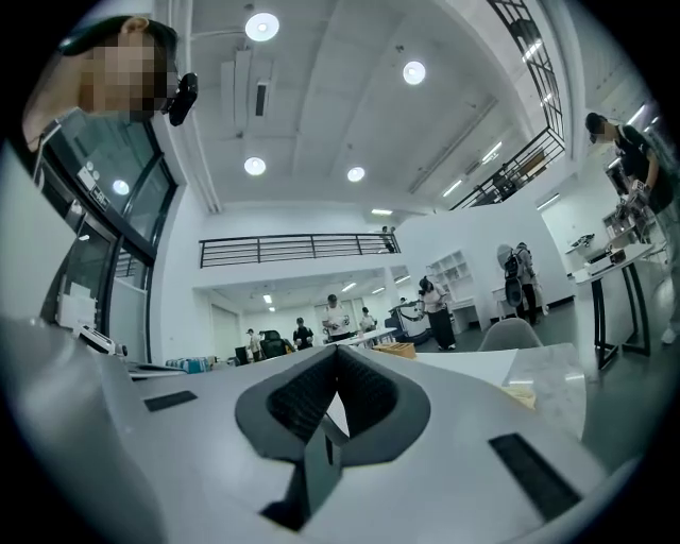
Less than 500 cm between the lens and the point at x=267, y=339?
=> yes
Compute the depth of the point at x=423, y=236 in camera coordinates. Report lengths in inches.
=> I'd estimate 176 in.
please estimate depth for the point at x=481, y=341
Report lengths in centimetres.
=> 214 cm or so.
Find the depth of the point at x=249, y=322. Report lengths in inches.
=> I'd estimate 281 in.
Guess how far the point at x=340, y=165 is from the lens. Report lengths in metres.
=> Close to 5.20 m.
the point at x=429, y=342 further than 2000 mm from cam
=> yes
